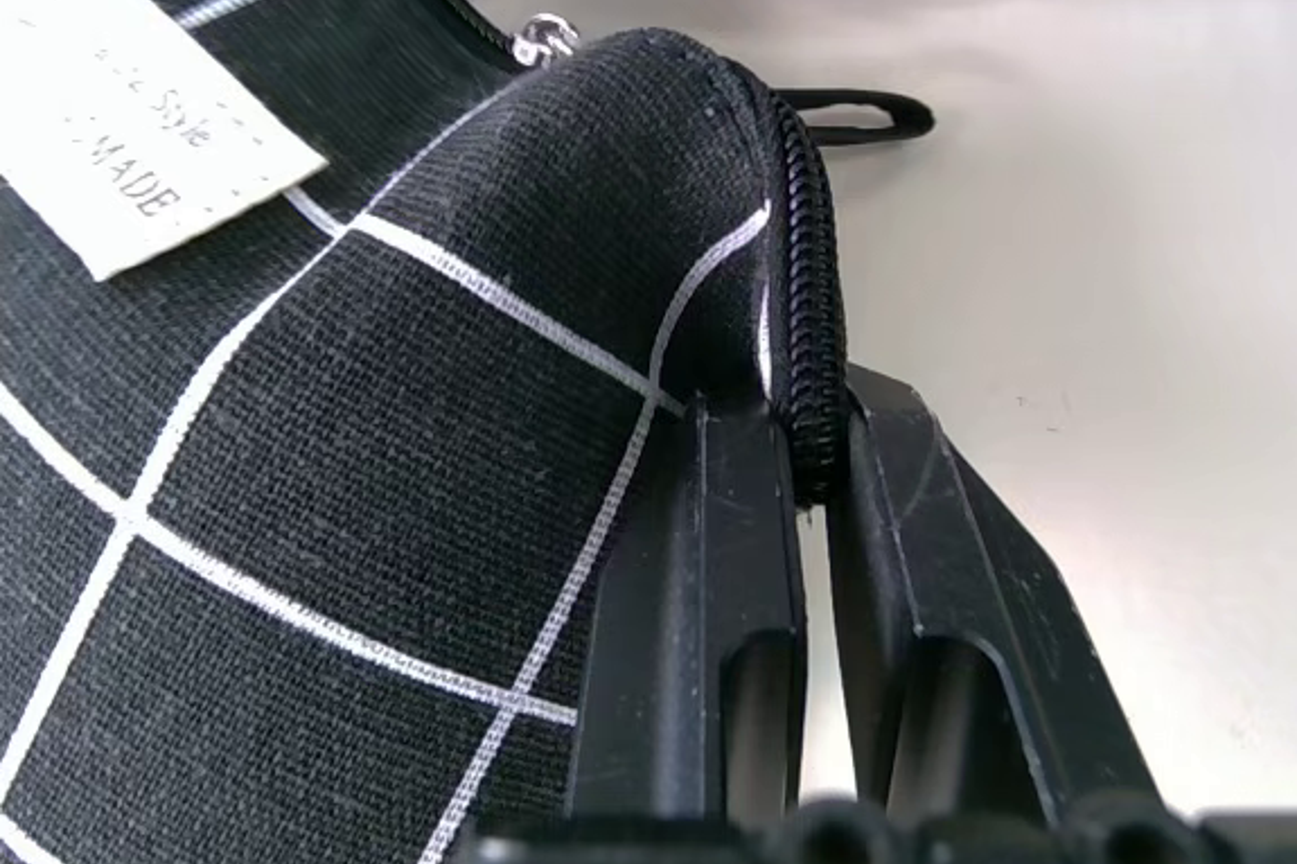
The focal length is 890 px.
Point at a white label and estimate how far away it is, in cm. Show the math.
Position in the image: (138, 95)
Endpoints: (27, 204), (184, 32)
Span in pixels = √((184 − 27)² + (204 − 32)²) = 233 px
Real span ≈ 2.7 cm
Depth = focal length × real span ÷ span in pixels = 890 × 2.7 ÷ 233 = 10.3 cm
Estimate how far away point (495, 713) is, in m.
0.08
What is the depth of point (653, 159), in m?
0.10
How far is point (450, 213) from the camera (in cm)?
8.7
